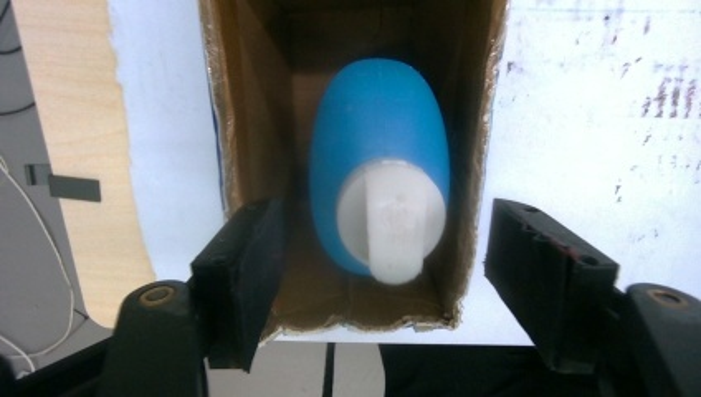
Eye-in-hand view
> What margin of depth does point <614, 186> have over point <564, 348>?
320 mm.
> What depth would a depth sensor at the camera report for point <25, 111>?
1042 mm.
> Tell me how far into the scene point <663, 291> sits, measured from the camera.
69 mm.
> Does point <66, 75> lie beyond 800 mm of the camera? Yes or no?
No.
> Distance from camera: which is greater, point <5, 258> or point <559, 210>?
Point <5, 258>.
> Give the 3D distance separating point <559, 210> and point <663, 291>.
380 mm.
